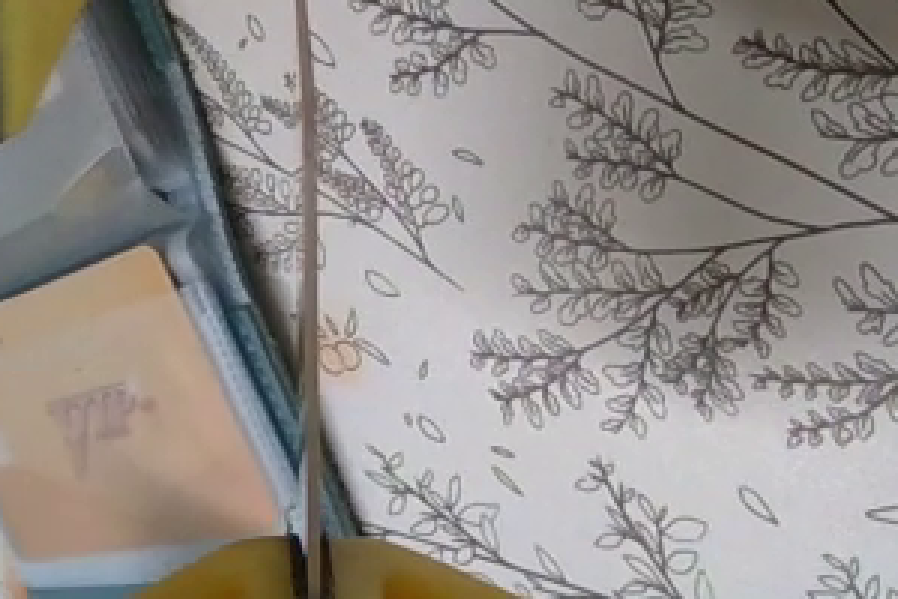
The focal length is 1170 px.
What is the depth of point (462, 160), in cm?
16.5
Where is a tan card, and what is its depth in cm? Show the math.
Position in the image: (82, 387)
Opposite edges: (34, 291), (155, 546)
Span in pixels = sqrt((155 - 34)**2 + (546 - 291)**2) = 282 px
Real span ~ 5.3 cm
Distance from the camera = focal length * real span / span in pixels = 1170 * 5.3 / 282 = 22.0 cm
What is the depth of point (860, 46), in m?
0.13
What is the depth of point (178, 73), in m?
0.20
